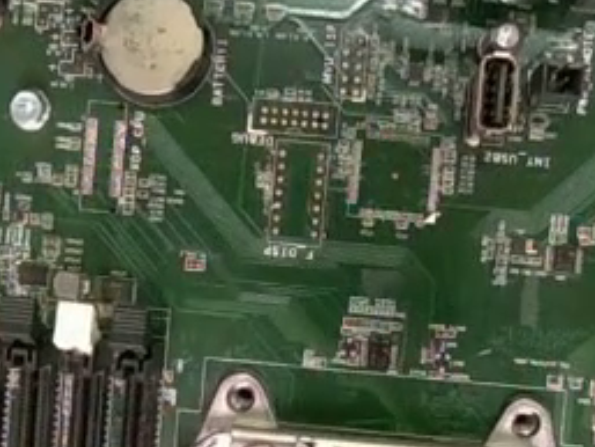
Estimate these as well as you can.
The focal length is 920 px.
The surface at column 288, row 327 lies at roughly 17.9 cm from the camera.
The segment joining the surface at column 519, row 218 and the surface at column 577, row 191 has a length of 1.3 cm.
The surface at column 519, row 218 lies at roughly 17.7 cm from the camera.
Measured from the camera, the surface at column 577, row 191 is 17.7 cm away.
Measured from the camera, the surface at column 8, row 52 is 18.5 cm away.
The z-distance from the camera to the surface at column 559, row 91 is 17.3 cm.
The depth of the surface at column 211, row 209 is 18.1 cm.
